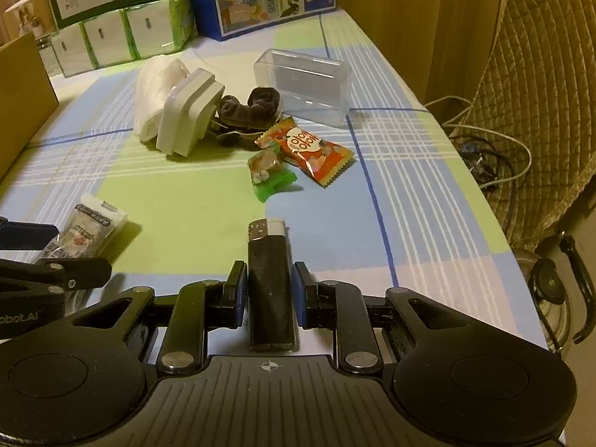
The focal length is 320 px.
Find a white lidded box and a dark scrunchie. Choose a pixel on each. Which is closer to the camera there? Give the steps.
White lidded box: at (185, 113), depth ~ 22.9 cm
Dark scrunchie: at (252, 109), depth ~ 25.4 cm
Comparison: 22.9 < 25.4
Closer: white lidded box
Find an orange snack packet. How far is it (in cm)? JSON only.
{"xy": [307, 150], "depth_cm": 23.5}
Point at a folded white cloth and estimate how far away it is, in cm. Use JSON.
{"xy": [152, 100], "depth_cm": 24.8}
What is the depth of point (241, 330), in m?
0.139
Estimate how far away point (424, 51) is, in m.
0.682
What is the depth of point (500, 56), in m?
0.550
